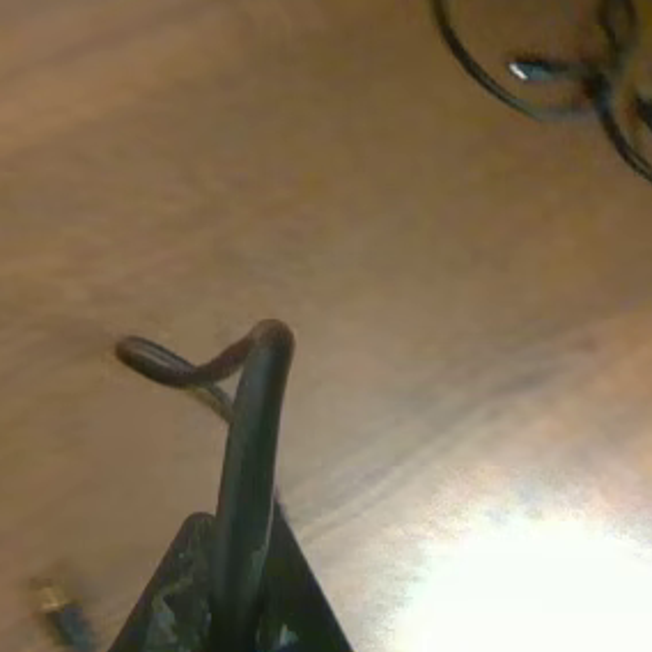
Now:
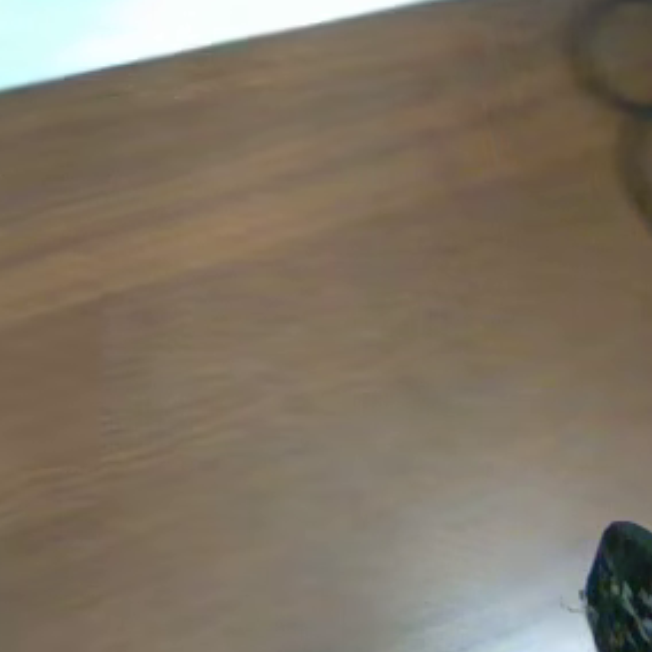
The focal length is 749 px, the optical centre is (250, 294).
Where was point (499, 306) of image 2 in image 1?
[312, 169]
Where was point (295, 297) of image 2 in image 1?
[87, 182]
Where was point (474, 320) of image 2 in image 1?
[286, 186]
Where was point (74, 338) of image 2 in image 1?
out of view
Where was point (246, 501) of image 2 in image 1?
[55, 405]
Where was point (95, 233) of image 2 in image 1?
out of view
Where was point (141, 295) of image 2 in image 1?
out of view
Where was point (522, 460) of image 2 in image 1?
[347, 323]
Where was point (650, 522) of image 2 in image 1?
[480, 367]
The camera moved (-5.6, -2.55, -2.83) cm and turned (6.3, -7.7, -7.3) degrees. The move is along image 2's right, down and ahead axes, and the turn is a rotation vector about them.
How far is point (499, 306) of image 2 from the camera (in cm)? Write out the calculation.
Match in image 1: (312, 169)
Lens distortion: small
With the camera's turn undone = (312, 169) rotated by (-6.3, 7.7, 7.3) degrees = (424, 266)
Disparity in x = 424 - 499 = -75 px
Pixels from centre = 424 - 250 = 174 px
Depth = (focal length * move right - pixels from centre * move ahead) / disparity = (749 * (-5.6) - 174 * (-2.83)) / (-75) = (-4194.4 - (-492.42)) / (-75) = -3701.98 / (-75) = 49.4 cm
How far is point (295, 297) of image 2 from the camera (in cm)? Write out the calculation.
Match in image 1: (87, 182)
Lens distortion: small
With the camera's turn undone = (87, 182) rotated by (-6.3, 7.7, 7.3) degrees = (201, 254)
Disparity in x = 201 - 295 = -94 px
Pixels from centre = 201 - 250 = -49 px
Depth = (focal length * move right - pixels from centre * move ahead) / disparity = (749 * (-5.6) - (-49) * (-2.83)) / (-94) = (-4194.4 - 138.67) / (-94) = -4333.07 / (-94) = 46.1 cm
